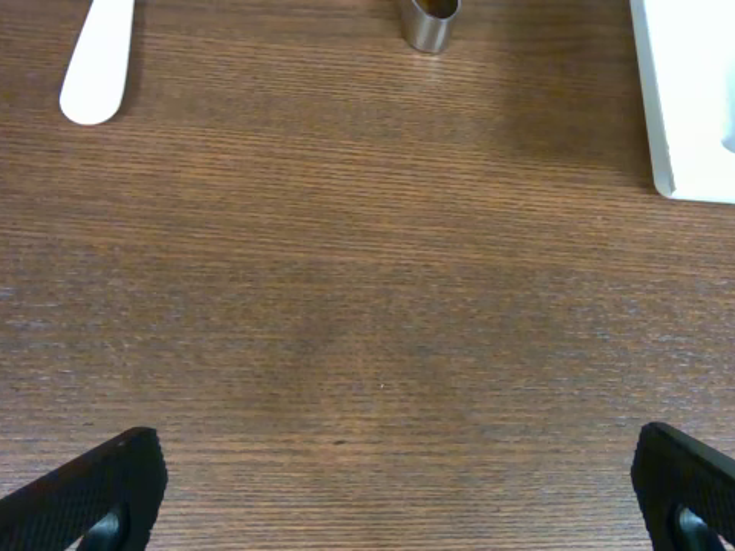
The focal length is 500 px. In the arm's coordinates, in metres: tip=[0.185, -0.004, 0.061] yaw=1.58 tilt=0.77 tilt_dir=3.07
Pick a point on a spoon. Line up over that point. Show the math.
Spoon: pixel (92, 89)
Going straight down, the gripper lands at: (381, 446)
Error right in the picture: about -0.115 m
Error up in the picture: about 0.130 m
Picture right, in the arm's axes = (cos(yaw), sin(yaw)) = (cos(1.58), sin(1.58)) = (-0.009, 1.000)
Picture up, in the arm's axes = (-sin(yaw), cos(yaw)) = (-1.000, -0.009)
Move = error right * picture right + error up * picture up = -0.115 * (-0.009, 1.000) + 0.130 * (-1.000, -0.009) = (-0.129, -0.116) m
New position = tip + move = (0.185, -0.004) + (-0.129, -0.116) = (0.056, -0.120) m
Distance to move = sqrt((-0.129)^2 + (-0.116)^2) = 0.173 m
Lined up already (within 0.02 m)? 0.173 >= 0.02, so no
